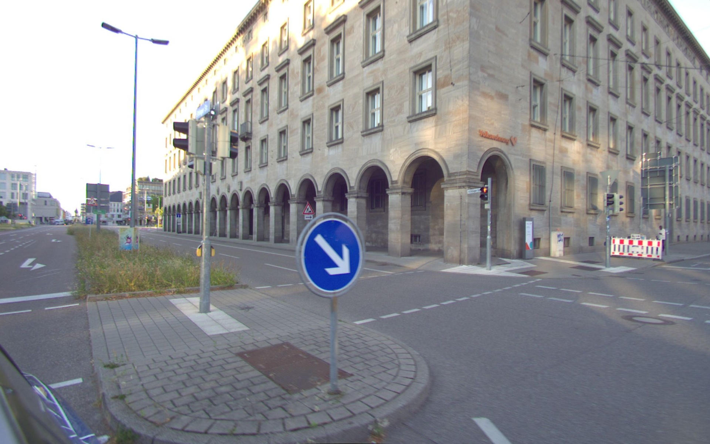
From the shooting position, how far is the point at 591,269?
14895mm

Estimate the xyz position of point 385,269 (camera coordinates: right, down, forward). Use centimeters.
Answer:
(141, 183, 1435)

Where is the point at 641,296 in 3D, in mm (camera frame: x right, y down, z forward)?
(7016, 1781, 8882)

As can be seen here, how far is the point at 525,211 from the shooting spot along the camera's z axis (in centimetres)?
1786

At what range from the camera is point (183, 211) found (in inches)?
2218

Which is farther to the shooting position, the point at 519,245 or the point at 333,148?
the point at 333,148

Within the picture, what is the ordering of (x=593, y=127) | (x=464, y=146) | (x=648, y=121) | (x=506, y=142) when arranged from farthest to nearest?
(x=648, y=121) → (x=593, y=127) → (x=506, y=142) → (x=464, y=146)

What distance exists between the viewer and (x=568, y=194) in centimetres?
2046

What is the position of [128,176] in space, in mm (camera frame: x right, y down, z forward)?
(-8774, -1721, 14655)

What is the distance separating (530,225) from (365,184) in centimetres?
893

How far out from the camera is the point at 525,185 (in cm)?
1783

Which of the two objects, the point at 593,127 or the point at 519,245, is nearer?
the point at 519,245

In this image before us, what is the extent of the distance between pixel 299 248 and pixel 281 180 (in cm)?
686

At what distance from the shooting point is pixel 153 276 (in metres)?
8.27

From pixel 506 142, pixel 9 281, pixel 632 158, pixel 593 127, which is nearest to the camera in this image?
pixel 9 281

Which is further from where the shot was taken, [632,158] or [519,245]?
[632,158]

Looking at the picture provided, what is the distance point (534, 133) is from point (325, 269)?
12.7 m

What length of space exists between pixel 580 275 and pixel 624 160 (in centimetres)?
1807

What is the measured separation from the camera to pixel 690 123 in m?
37.1

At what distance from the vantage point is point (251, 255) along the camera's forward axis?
1986 cm

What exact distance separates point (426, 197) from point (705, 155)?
40207 mm

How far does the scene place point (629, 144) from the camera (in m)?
27.2

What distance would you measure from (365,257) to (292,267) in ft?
17.5
